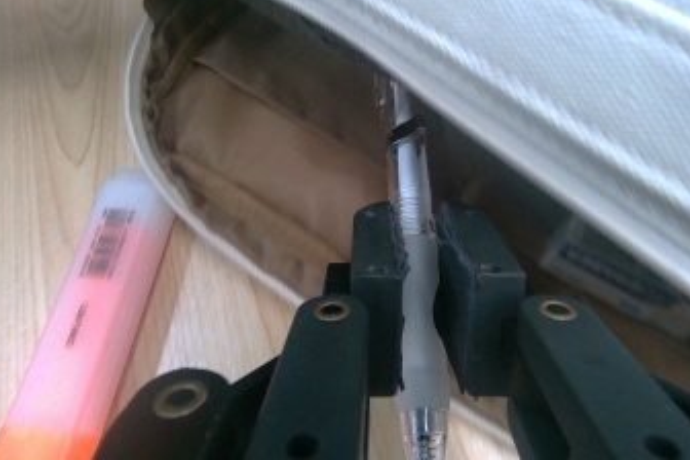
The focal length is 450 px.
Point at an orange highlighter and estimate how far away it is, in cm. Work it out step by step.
Location: (97, 315)
Edge pixels: (54, 310), (133, 344)
Size in pixels = sqrt((133 - 54)**2 + (344 - 310)**2) = 86 px
Physical size ~ 2.5 cm
Distance from the camera = focal length * physical size / size in pixels = 450 * 2.5 / 86 = 13.1 cm
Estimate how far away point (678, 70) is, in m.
0.070
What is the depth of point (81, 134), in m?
0.175
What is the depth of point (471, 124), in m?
0.077
